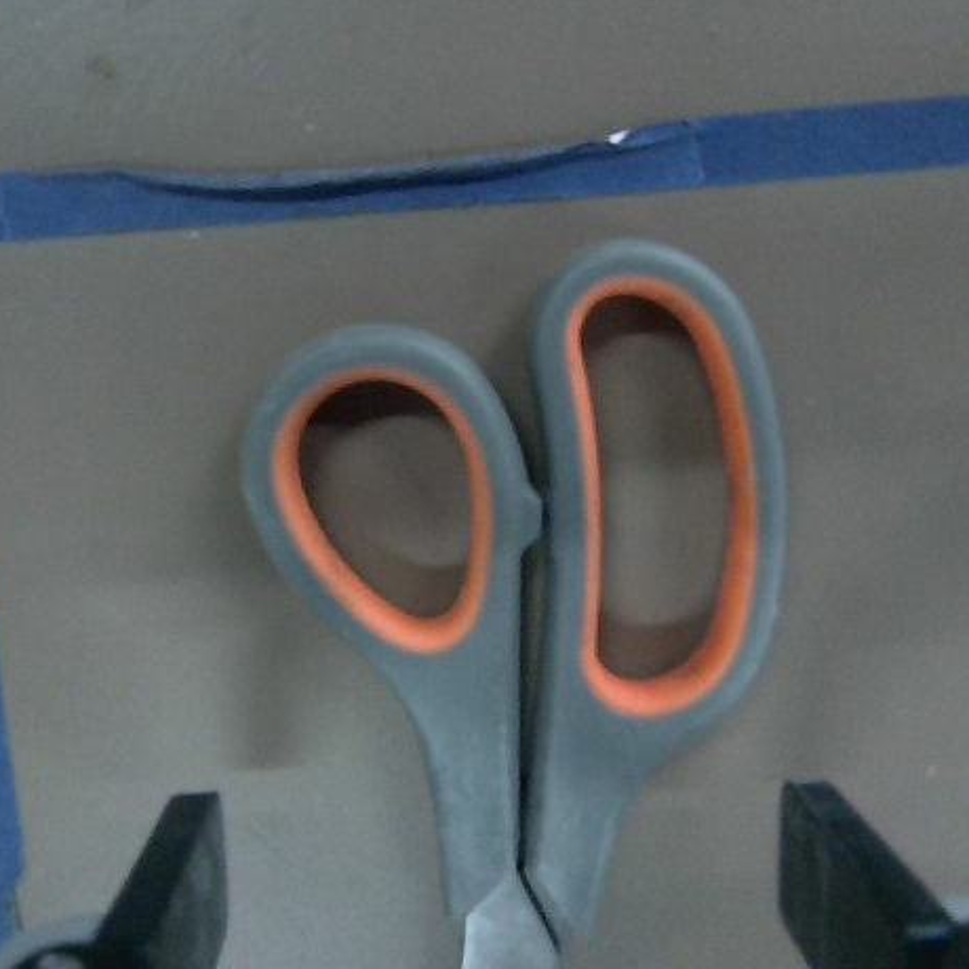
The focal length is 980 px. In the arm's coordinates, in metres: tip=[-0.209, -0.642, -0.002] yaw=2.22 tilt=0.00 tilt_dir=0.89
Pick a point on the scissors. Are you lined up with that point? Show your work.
Scissors: at (493, 738)
Going straight down, the gripper lands at: (496, 818)
Error right in the image: about 0.000 m
Error up in the image: about 0.018 m
Image right, in the arm's axes = (cos(yaw), sin(yaw)) = (cos(2.22), sin(2.22)) = (-0.605, 0.797)
Image up, in the arm's axes = (-sin(yaw), cos(yaw)) = (-0.797, -0.605)
Move = error right * image right + error up * image up = 0.000 * (-0.605, 0.797) + 0.018 * (-0.797, -0.605) = (-0.014, -0.011) m
Target = tip + move = (-0.209, -0.642) + (-0.014, -0.011) = (-0.223, -0.653) m
Length of the move = sqrt((-0.014)^2 + (-0.011)^2) = 0.018 m
Lined up (within 0.02 m)? 0.018 < 0.02, so yes
